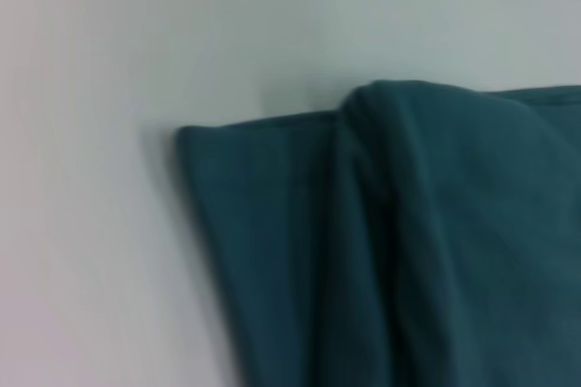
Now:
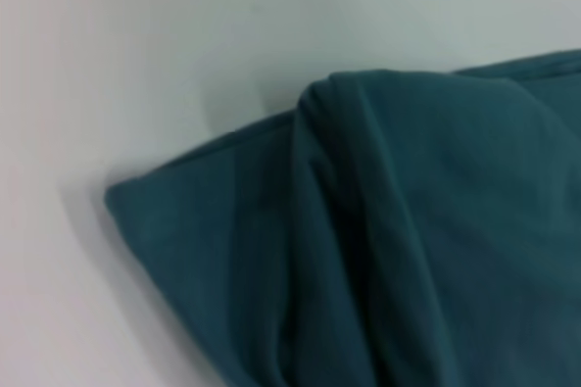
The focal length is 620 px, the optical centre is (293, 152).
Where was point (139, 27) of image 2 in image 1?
[210, 28]
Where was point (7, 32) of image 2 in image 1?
[105, 22]
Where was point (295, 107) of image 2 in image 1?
[337, 109]
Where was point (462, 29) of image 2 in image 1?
[479, 57]
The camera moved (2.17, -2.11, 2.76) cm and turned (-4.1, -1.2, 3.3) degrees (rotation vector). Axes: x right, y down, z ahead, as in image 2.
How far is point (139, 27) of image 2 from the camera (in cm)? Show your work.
Same point in image 1: (210, 28)
Lens distortion: small
Without the rotation = (210, 28) rotated by (4.1, 1.2, -3.3) degrees = (214, -14)
Parallax in x = 214 − 139 = 75 px
Pixels from centre = 214 − 293 = -79 px
Depth = (focal length × move right − pixels from centre × move ahead) / parallax = (620 × 2.17 − (-79) × 2.76) / 75 = (1345.4 − (-218.04)) / 75 = 1563.44 / 75 = 20.8 cm
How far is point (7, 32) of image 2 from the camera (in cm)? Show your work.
Same point in image 1: (105, 22)
Lens distortion: small
Without the rotation = (105, 22) rotated by (4.1, 1.2, -3.3) degrees = (107, -13)
Parallax in x = 107 − 7 = 100 px
Pixels from centre = 107 − 293 = -186 px
Depth = (focal length × move right − pixels from centre × move ahead) / parallax = (620 × 2.17 − (-186) × 2.76) / 100 = (1345.4 − (-513.36)) / 100 = 1858.76 / 100 = 18.6 cm
